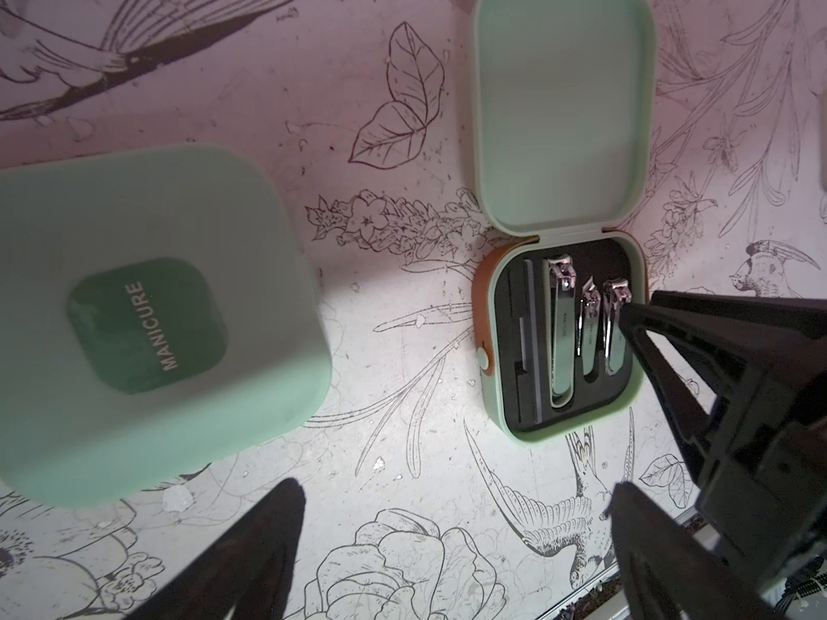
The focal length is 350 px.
### From the camera's view, which side of the lid at (564, 76) faces away from the darker green matt label at (143, 315), right or left, so a sideways reach there won't hit the darker green matt label at (143, 315)?
Right

### From the camera's spot, on which side of the lid at (564, 76) should I tell someone to look for the darker green matt label at (143, 315), right or left?
Left

### Rotate this image 180 degrees: would the lid at (564, 76) then appear higher than the darker green matt label at (143, 315)?
No

### If a point cloud filter discards everything beyond a cutoff distance, which of the lid at (564, 76) or the darker green matt label at (143, 315) could survive while the other is cut?
The darker green matt label

